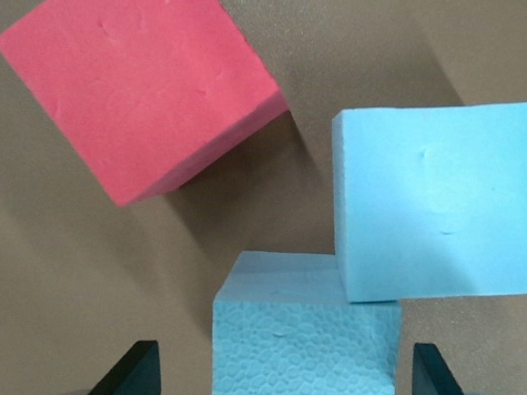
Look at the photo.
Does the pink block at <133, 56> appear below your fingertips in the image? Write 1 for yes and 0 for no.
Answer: 0
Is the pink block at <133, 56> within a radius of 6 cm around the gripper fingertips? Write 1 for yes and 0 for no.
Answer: 0
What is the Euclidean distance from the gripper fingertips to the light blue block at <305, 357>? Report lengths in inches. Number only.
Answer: 1.3
